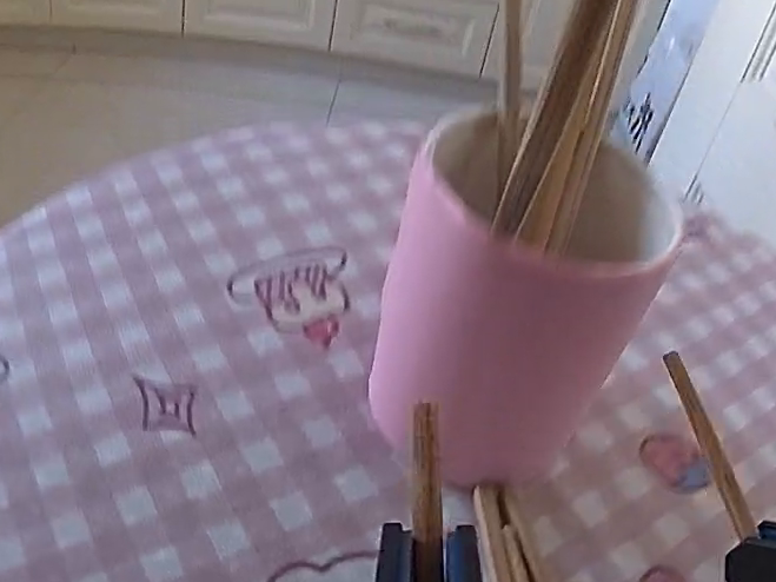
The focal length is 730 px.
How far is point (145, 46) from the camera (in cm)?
173.2
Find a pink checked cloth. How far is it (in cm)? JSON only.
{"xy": [86, 487], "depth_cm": 22.6}
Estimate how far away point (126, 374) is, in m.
0.259
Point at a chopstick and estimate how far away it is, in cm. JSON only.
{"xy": [426, 493], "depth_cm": 13.8}
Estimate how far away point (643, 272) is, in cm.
18.6
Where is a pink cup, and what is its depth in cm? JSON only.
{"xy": [505, 334], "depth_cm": 19.9}
